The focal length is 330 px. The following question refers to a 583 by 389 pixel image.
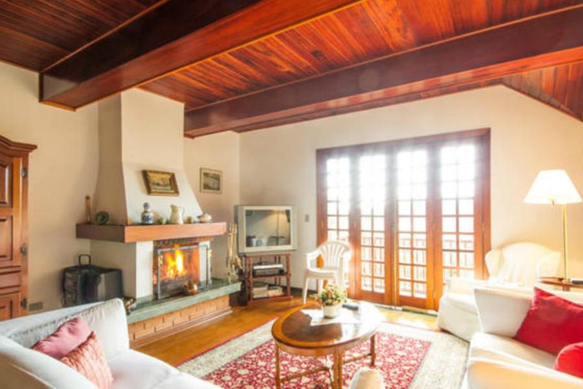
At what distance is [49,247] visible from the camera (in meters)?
3.31

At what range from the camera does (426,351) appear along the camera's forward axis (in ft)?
9.96

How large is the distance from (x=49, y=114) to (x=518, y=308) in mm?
4487

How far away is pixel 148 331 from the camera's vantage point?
3.25 meters

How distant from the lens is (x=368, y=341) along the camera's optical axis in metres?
3.22

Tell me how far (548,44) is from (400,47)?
0.94 metres

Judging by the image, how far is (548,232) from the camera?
3623mm

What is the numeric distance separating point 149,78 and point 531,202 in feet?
11.1

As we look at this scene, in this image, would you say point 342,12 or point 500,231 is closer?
point 342,12

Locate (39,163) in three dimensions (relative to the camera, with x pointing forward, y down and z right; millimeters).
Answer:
(3262, -313, -2582)

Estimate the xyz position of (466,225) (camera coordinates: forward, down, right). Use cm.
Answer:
(406, 38, 209)

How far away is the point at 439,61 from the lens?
2.64 meters

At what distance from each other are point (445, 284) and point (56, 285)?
423cm

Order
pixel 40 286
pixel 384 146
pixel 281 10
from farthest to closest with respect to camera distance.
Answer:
pixel 384 146, pixel 40 286, pixel 281 10

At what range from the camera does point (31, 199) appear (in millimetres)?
3194

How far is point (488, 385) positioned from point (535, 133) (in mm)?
3300

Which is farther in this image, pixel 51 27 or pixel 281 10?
pixel 51 27

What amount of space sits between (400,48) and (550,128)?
2.10 m

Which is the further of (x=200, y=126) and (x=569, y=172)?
(x=200, y=126)

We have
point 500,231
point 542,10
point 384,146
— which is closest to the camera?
point 542,10

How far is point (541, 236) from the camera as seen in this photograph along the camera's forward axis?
365cm

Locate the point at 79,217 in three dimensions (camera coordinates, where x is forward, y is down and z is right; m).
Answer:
(3.58, 0.26, -2.38)

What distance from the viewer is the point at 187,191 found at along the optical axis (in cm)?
414
